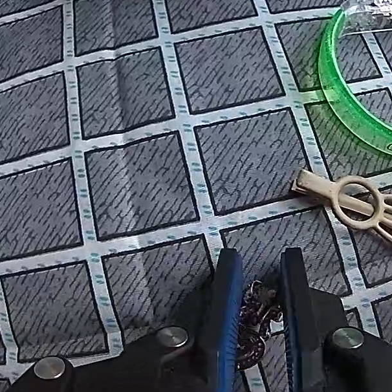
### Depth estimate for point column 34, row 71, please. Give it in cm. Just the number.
15.9

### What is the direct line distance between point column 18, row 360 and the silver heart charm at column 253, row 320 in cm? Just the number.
8.9

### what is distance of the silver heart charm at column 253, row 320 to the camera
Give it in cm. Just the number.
12.7

